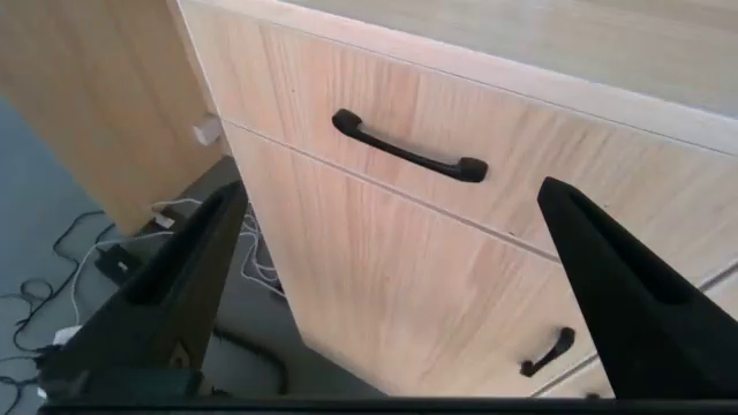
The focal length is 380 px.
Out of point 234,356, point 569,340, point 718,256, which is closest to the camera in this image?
point 718,256

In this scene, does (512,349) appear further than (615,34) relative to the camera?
Yes

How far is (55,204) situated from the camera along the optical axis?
4.444 ft

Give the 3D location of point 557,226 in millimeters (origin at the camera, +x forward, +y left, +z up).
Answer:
(111, -57, -5)

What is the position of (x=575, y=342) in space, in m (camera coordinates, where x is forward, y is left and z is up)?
(0.302, -0.171, -0.109)

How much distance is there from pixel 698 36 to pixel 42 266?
1612 mm

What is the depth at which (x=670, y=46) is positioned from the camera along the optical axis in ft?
0.57

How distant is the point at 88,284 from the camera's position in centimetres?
116.3

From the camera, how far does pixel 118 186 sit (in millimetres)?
1160

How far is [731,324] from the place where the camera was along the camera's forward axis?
0.07 metres

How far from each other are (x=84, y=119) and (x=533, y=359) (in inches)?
45.82

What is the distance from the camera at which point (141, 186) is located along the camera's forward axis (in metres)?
1.23

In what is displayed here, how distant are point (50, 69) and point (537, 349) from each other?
113.8 centimetres

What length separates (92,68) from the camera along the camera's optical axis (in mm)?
949

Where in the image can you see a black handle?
[407, 155]

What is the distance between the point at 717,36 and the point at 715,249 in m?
0.10

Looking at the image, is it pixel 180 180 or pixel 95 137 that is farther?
pixel 180 180

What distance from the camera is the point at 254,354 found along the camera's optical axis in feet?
3.30
